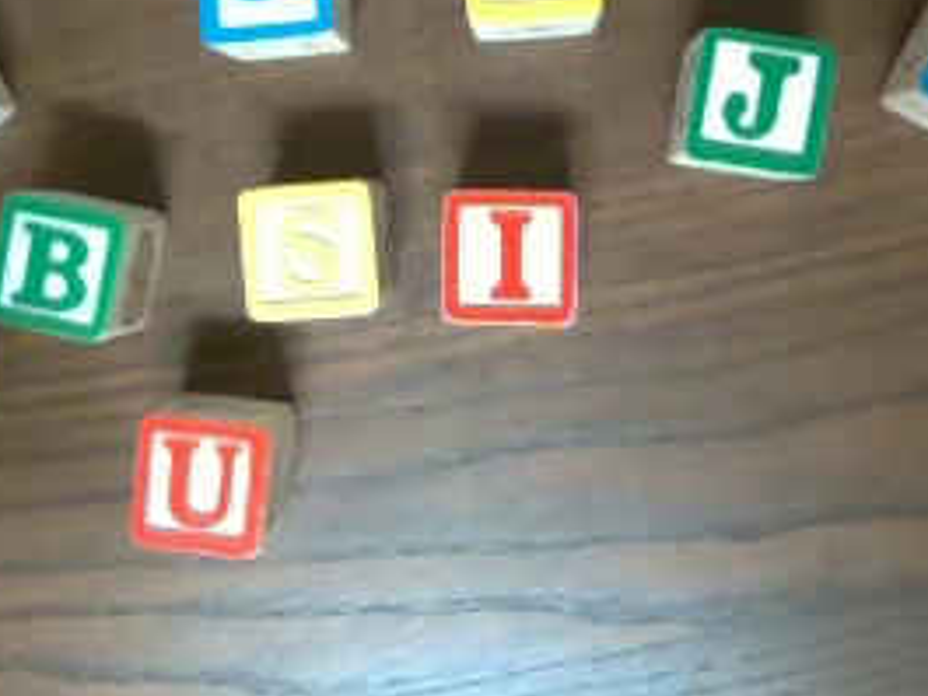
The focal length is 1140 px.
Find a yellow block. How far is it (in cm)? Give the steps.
Location: (313, 225)
Edge pixels: (242, 257), (385, 246)
Size in pixels = √((385 − 242)² + (257 − 246)²) = 143 px
Physical size ≈ 3.3 cm
Depth = focal length × physical size / size in pixels = 1140 × 3.3 / 143 = 26.3 cm
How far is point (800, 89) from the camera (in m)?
0.25
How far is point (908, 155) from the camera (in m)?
0.28
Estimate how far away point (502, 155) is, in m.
0.28
